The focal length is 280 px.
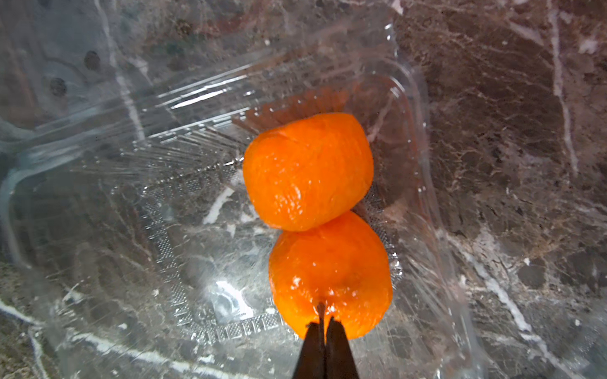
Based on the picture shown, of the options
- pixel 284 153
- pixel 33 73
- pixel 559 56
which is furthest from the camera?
pixel 33 73

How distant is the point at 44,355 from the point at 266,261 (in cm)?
15.9

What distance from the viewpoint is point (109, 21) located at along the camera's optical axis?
0.158 meters

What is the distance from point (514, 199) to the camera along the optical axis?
5.84 inches

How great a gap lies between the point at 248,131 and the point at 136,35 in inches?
3.11

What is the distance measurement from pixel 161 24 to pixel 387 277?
6.73 inches

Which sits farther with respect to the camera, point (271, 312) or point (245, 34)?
point (271, 312)

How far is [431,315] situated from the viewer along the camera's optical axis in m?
0.164

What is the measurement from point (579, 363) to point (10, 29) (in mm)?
375

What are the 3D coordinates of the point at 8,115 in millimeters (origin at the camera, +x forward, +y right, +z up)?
(173, -172, 41)

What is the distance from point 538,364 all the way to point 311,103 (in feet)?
0.648

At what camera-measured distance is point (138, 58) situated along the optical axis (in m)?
0.160

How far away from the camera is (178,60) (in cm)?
15.8

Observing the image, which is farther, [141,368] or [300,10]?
[141,368]

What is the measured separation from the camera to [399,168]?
0.153 metres

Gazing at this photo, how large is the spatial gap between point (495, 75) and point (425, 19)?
0.154 feet

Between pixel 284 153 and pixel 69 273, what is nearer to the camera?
pixel 284 153

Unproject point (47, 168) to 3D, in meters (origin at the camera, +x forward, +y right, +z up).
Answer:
(0.176, -0.152, 0.012)

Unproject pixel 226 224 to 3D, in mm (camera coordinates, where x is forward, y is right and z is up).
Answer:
(169, -45, -19)

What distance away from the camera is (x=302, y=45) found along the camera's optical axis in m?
0.149

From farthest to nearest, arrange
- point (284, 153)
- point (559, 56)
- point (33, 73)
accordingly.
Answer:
point (33, 73)
point (559, 56)
point (284, 153)

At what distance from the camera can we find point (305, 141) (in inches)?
4.22

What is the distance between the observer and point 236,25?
15.1cm
